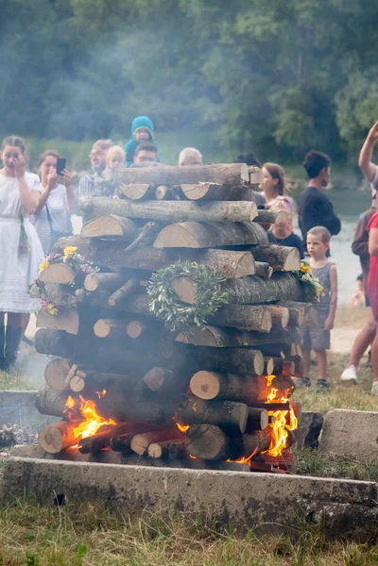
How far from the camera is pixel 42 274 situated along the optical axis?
397 inches

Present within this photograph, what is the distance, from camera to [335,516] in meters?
8.00

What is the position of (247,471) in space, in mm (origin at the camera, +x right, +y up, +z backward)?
(322, -1044, -9305)

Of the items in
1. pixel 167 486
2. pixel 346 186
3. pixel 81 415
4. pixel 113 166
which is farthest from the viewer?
pixel 346 186

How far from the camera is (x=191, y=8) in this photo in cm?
7537

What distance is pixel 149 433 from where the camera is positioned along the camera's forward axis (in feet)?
31.4

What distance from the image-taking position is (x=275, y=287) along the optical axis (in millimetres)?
10469

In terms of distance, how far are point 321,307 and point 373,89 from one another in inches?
2223

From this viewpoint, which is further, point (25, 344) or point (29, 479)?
point (25, 344)

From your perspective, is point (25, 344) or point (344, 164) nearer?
point (25, 344)

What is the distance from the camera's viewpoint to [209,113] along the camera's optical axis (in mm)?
73312

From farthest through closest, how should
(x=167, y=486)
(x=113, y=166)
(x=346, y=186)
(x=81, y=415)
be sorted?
(x=346, y=186) > (x=113, y=166) > (x=81, y=415) > (x=167, y=486)

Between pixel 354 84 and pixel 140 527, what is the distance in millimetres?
67352

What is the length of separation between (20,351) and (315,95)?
62.8 meters

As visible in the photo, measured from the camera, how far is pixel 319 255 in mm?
16203

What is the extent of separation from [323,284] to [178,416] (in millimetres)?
6704

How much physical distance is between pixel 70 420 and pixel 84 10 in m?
35.0

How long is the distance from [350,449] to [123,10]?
149ft

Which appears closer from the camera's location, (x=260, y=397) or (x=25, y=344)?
(x=260, y=397)

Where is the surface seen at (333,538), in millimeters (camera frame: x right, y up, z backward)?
(686, -1216, -7992)

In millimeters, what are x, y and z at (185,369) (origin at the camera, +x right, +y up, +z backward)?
(-19, -496, -9641)

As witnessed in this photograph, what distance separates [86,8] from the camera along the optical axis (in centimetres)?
4391

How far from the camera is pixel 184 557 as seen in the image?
25.0ft
